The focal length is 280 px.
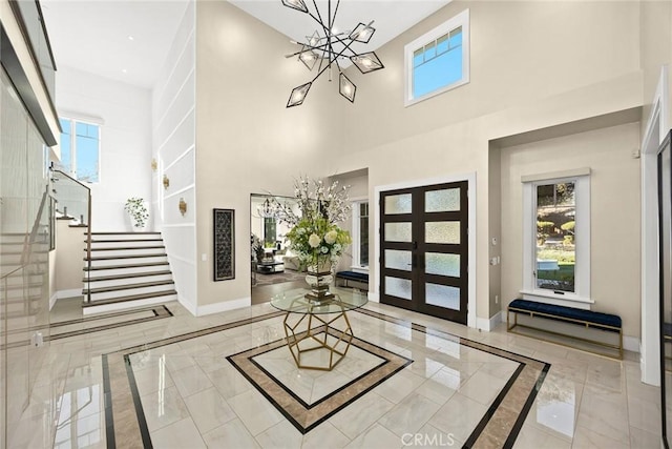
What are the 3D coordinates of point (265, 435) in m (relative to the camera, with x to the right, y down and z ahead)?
(-0.54, 1.60, 2.10)

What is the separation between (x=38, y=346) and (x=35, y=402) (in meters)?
0.64

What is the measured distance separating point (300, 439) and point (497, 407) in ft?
5.57

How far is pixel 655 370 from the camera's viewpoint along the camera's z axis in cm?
275

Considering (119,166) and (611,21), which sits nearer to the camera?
(611,21)

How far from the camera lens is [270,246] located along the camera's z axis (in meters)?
11.6

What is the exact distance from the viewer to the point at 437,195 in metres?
4.85

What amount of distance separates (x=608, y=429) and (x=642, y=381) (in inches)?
45.2

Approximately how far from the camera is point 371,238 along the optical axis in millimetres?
5918

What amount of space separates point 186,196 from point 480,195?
5325 millimetres

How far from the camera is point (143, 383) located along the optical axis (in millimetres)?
2789

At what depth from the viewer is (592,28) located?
3588 millimetres

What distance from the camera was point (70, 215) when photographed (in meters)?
5.81

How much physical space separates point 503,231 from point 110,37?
9.11m

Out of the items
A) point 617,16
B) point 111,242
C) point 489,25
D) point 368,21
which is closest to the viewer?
point 617,16

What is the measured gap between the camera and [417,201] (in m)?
5.10

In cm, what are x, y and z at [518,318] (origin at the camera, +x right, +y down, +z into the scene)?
(286, 147, 436)

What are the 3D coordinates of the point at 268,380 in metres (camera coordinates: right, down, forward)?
(-0.69, 1.59, 2.84)

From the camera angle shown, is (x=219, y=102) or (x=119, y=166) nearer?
(x=219, y=102)

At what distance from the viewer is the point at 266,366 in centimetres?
311

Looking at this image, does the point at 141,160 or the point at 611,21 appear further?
the point at 141,160

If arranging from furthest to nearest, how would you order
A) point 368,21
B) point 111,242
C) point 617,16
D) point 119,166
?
1. point 119,166
2. point 111,242
3. point 368,21
4. point 617,16

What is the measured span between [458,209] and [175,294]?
587 cm
